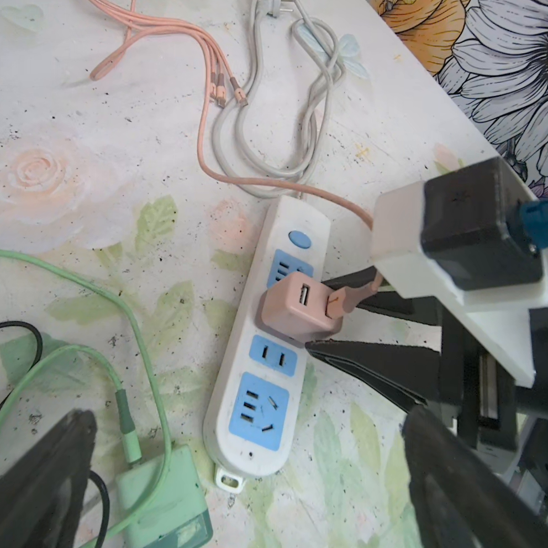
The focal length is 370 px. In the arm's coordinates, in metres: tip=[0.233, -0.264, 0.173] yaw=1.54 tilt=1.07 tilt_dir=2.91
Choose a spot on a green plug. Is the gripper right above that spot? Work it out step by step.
Green plug: at (163, 504)
Spot straight below the gripper: (155, 457)
Error right in the picture ≈ 0.007 m
Error up in the picture ≈ -0.020 m
Picture right, in the arm's axes = (cos(yaw), sin(yaw)) = (cos(1.54), sin(1.54)) = (0.031, 1.000)
Picture up, in the arm's axes = (-sin(yaw), cos(yaw)) = (-1.000, 0.031)
Move = error right × picture right + error up × picture up = 0.007 × (0.031, 1.000) + (-0.020) × (-1.000, 0.031) = (0.020, 0.006) m
Goal = tip + move = (0.233, -0.264) + (0.020, 0.006) = (0.253, -0.258) m
Length of the move = √(0.020² + 0.006²) = 0.021 m
Lined up (within 0.02 m)? 0.021 ≥ 0.02, so no
